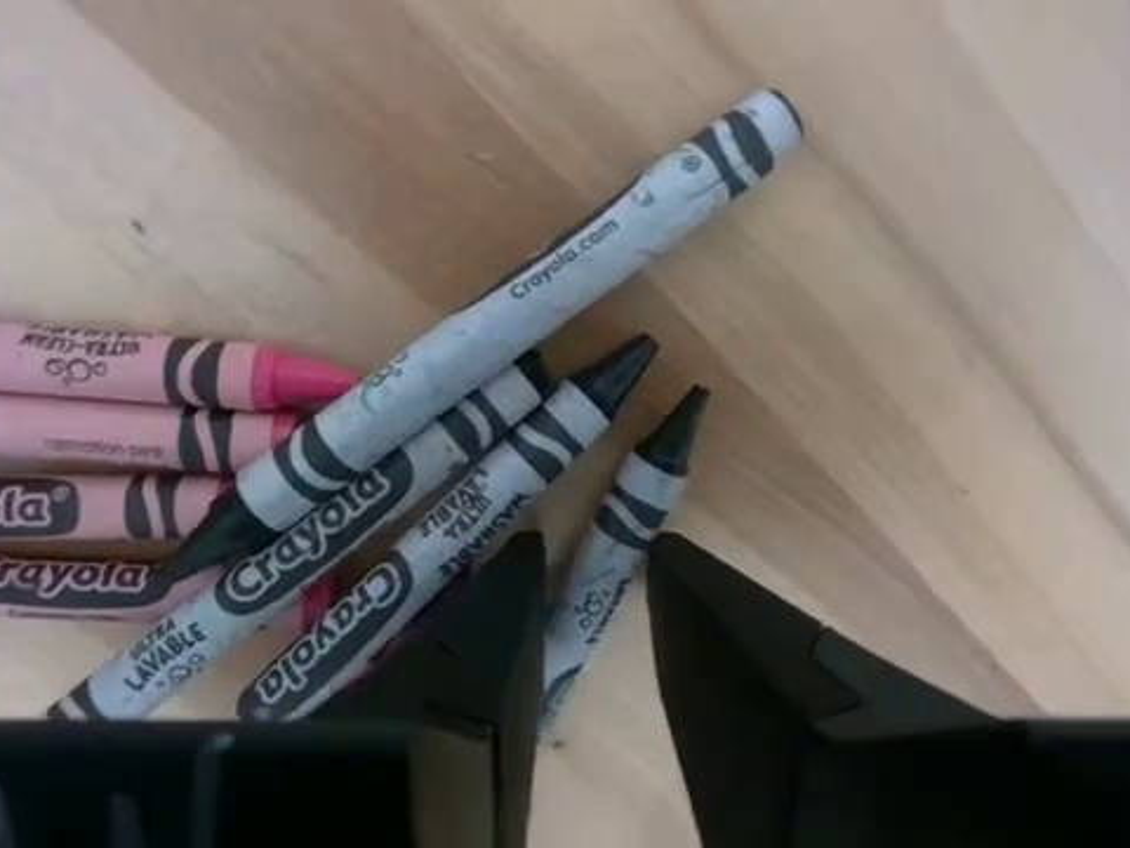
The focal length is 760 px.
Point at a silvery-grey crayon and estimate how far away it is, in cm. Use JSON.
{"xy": [728, 156], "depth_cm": 8.6}
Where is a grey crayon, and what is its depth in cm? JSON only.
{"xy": [267, 580], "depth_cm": 8.7}
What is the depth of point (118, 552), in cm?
9.5
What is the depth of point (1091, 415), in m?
0.10
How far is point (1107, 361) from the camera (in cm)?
10.1
